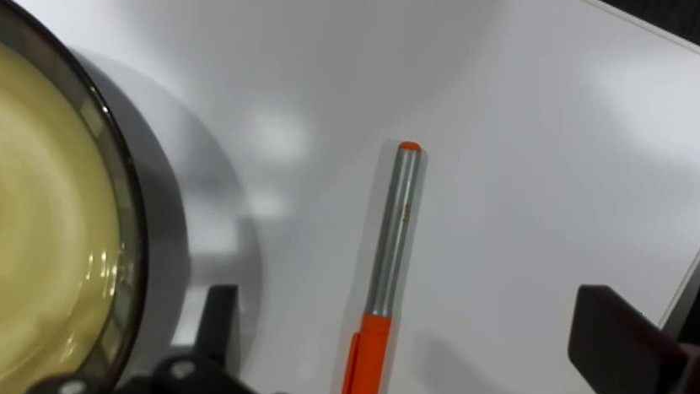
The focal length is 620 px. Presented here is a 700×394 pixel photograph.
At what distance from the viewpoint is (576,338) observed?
0.163 metres

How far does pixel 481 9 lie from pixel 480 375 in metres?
0.165

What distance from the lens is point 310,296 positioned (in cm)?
28.1

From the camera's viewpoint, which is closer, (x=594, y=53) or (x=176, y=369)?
(x=176, y=369)

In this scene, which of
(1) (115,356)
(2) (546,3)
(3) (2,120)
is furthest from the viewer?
(2) (546,3)

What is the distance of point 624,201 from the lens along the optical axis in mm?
292

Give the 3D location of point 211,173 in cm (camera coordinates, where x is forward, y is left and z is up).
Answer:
(27.1, 6.2, 1.0)

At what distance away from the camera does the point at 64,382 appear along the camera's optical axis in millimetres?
101

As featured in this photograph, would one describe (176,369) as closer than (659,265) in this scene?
Yes

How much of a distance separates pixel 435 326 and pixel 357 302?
0.039 meters

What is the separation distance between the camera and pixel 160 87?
26.4cm

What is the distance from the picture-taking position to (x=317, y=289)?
0.281 m

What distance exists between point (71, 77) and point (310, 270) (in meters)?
0.130

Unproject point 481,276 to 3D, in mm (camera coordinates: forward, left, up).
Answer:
(289, -60, -37)

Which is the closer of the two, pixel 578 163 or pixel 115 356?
pixel 115 356

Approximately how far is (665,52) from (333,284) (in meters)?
0.175

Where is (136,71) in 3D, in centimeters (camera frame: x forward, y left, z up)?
(26.2, 9.2, 5.4)

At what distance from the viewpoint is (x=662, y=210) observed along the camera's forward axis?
29.5 cm

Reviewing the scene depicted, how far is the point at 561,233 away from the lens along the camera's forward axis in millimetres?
291

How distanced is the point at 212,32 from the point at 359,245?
113mm

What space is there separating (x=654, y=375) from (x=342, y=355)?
173 mm

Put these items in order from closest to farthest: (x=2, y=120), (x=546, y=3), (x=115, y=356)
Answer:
(x=115, y=356) → (x=2, y=120) → (x=546, y=3)

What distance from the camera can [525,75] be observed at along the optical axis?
28.1 centimetres
